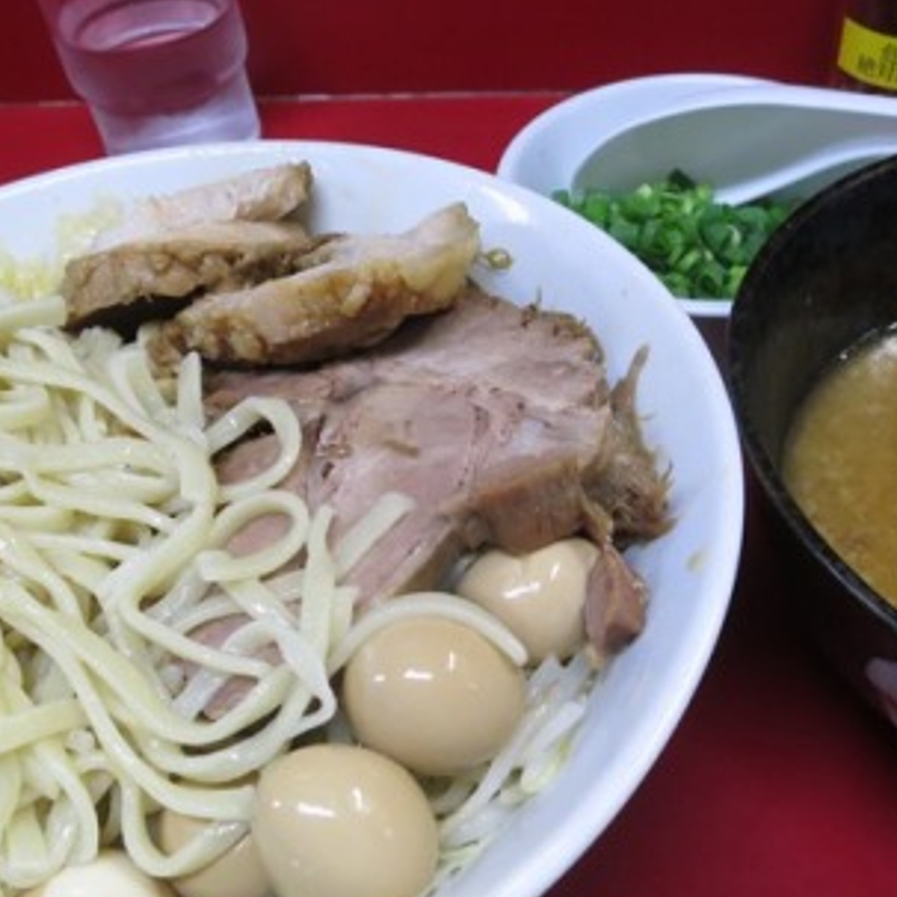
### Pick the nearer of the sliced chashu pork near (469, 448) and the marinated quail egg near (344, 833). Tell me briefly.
I'd say the marinated quail egg.

